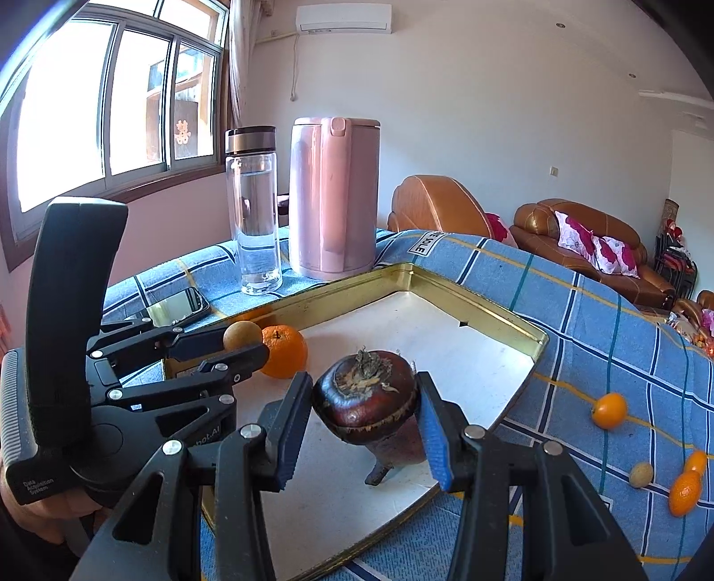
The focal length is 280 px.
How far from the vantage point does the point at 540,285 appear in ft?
1.014

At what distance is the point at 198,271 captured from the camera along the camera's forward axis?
352mm

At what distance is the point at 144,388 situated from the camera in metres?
0.090

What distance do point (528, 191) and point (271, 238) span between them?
8.879ft

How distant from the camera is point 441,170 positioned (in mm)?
2130

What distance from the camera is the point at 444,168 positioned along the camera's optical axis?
2.117 meters

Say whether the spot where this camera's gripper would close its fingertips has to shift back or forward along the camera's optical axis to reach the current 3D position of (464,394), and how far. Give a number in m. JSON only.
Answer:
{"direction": "forward", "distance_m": 0.078}

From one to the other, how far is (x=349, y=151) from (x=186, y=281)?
283mm

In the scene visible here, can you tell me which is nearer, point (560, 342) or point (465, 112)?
point (560, 342)

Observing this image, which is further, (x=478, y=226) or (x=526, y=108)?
(x=526, y=108)

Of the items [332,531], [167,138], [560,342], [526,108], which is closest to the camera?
[332,531]

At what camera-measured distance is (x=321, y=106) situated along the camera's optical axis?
1.853 m

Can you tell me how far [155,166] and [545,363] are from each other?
181.1 centimetres

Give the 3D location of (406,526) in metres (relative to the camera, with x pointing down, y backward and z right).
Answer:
(0.131, -0.125, 0.028)

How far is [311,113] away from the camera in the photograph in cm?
189.0

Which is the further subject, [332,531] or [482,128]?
[482,128]

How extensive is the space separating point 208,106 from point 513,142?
8.511 ft

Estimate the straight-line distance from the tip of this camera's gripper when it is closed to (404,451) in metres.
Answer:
0.049

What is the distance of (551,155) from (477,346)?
2847 mm

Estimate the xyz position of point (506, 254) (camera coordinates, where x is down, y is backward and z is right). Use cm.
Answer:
(-7.8, -35.1, 21.2)

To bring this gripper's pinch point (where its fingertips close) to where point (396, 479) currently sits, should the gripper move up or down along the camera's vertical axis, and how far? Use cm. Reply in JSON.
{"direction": "down", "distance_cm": 7.1}

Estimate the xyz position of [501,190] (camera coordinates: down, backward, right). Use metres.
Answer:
(-1.102, -2.154, 1.326)

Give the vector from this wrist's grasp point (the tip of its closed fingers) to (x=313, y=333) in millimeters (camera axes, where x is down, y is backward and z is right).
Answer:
(-11, -144, -48)

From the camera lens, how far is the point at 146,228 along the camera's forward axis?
1.056m

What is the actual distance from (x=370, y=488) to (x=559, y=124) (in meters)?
3.151

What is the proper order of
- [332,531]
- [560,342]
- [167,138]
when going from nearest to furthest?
[332,531] → [560,342] → [167,138]

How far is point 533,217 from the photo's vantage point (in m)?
1.971
